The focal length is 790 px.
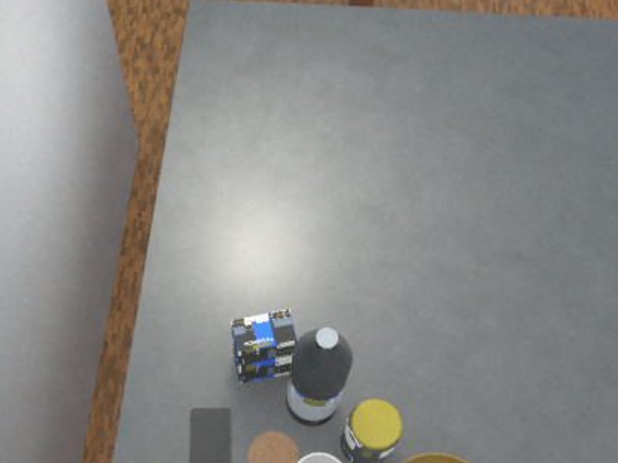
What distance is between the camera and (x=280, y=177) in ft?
5.180

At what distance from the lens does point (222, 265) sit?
1.478 metres

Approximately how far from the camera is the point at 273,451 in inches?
51.68

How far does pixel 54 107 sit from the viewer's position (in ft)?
4.835

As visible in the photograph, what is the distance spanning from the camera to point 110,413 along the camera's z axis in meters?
1.938

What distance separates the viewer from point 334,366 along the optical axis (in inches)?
44.25

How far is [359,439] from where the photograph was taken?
3.942 ft

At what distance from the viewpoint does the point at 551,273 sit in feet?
4.970

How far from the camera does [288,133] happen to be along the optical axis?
163.1cm
